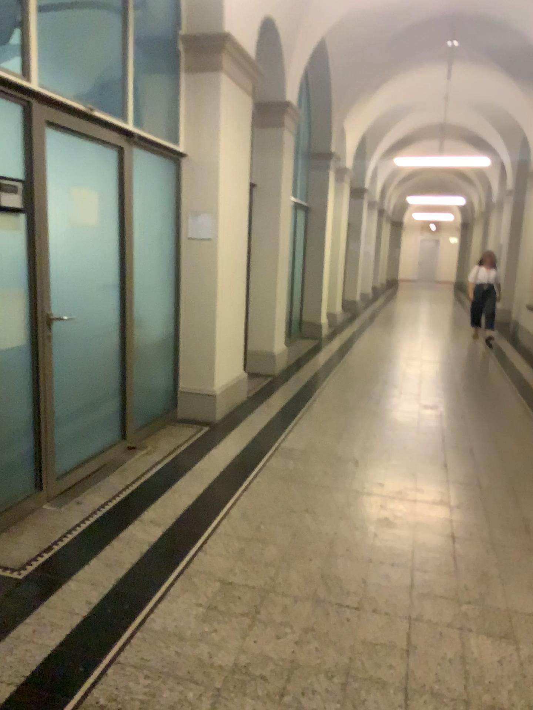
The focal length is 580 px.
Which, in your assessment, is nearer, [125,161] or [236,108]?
[125,161]

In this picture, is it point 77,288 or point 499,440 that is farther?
point 499,440

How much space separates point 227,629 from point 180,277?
308 cm

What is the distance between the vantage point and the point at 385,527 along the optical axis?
125 inches

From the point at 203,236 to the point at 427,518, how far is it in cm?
280

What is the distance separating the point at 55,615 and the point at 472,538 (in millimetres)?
2100

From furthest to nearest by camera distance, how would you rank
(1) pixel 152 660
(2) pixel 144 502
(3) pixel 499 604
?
(2) pixel 144 502
(3) pixel 499 604
(1) pixel 152 660

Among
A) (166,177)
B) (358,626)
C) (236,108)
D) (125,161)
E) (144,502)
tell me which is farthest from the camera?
(236,108)

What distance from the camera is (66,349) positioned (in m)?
3.37

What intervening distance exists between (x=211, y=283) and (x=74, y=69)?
202 cm

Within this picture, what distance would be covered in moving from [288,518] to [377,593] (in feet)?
2.61

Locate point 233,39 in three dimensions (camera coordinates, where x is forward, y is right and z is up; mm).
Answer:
(4523, -251, 2407)

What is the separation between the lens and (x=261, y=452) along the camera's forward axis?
4285mm

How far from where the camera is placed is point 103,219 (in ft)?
12.2

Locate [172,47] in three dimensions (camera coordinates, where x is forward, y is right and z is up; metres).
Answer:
(4.40, -0.71, 2.28)

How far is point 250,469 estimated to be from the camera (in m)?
3.96

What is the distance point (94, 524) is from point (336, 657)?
59.3 inches

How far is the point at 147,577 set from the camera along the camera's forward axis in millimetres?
2588

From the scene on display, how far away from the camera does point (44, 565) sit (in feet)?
8.66

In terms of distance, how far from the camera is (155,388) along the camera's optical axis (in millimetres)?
4586

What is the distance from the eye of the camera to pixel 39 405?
3080 mm

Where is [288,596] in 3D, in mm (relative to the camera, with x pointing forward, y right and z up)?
(2502, 101, -1076)
